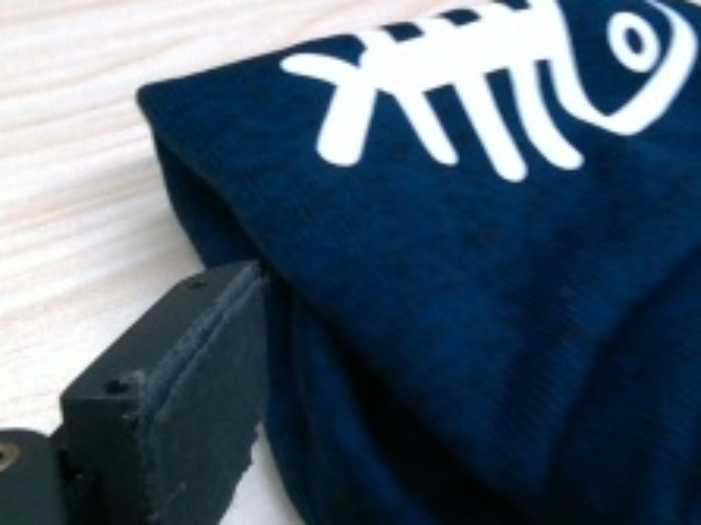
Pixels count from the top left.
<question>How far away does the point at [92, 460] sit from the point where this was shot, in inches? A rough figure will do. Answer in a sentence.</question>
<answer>The point at [92, 460] has a depth from the camera of 3 in.</answer>
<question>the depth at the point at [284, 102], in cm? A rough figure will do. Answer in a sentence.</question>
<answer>The point at [284, 102] has a depth from the camera of 16 cm.</answer>
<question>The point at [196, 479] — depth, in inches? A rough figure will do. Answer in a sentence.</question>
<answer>The z-distance from the camera to the point at [196, 479] is 3 in.</answer>
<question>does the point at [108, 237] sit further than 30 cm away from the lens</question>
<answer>nope</answer>
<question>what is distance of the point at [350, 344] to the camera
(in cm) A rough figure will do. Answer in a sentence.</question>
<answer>The distance between the lens and the point at [350, 344] is 14 cm.</answer>
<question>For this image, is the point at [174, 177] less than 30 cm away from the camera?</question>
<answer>yep</answer>
